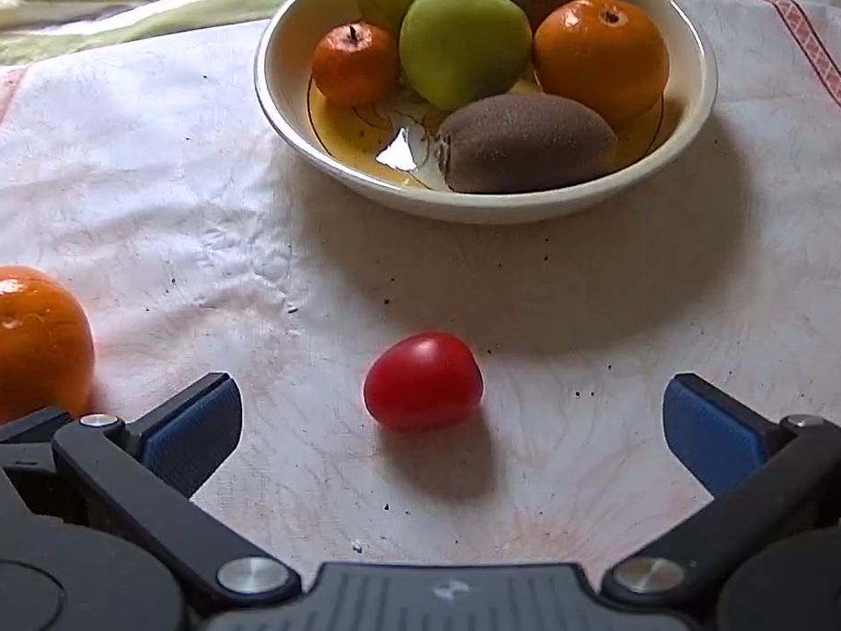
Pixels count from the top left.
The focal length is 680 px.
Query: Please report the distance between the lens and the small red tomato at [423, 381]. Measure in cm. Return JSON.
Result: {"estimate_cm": 19.5}
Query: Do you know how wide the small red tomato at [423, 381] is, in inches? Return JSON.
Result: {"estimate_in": 1.4}
